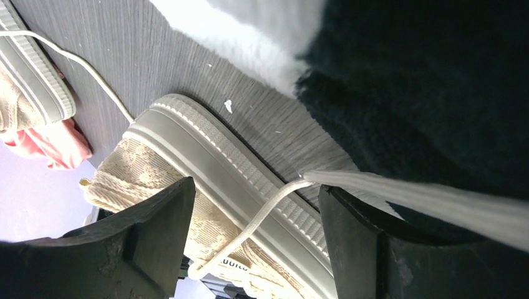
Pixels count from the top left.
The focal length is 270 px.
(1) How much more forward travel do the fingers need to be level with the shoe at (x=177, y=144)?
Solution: 1 in from the fingertips.
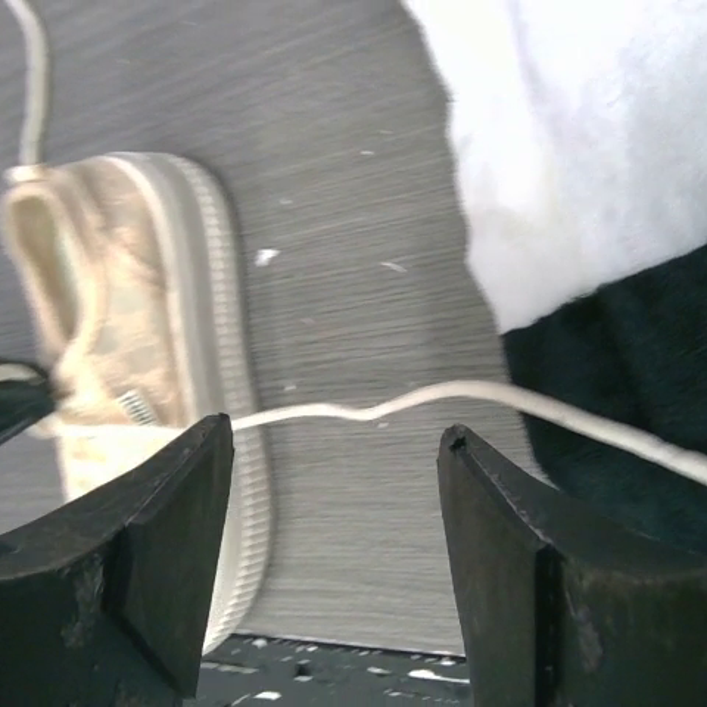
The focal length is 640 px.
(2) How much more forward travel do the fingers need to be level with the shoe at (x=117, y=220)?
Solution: 5 in from the fingertips.
